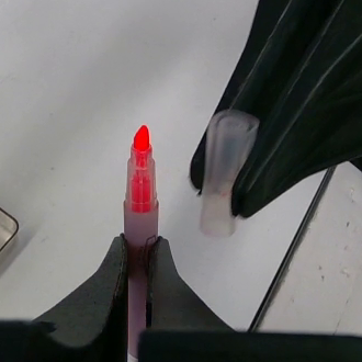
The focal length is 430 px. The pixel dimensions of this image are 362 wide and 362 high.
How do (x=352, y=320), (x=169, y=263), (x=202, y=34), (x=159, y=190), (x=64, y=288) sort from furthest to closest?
(x=202, y=34)
(x=352, y=320)
(x=159, y=190)
(x=64, y=288)
(x=169, y=263)

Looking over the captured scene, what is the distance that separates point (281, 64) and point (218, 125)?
0.088ft

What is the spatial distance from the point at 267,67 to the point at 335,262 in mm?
478

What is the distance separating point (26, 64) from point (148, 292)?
45.4 centimetres

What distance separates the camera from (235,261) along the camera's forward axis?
1.651 feet

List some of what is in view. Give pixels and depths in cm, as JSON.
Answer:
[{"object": "cap", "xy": [220, 174], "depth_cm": 12.5}, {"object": "thin pink pen", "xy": [138, 194], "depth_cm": 12.4}]

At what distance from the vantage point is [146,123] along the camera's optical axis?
0.518 metres

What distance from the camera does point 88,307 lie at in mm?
86

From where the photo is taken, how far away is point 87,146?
481 mm

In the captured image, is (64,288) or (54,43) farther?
(54,43)

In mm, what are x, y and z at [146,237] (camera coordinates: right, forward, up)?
(-11, 132, -17)

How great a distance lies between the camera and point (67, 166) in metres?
0.465

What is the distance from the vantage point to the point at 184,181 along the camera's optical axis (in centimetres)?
51.2

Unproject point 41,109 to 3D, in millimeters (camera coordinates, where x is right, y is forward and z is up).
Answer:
(-155, 476, 80)

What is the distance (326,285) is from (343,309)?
37mm

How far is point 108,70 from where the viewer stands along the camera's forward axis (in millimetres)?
522

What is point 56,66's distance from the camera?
499mm

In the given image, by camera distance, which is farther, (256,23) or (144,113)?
(144,113)
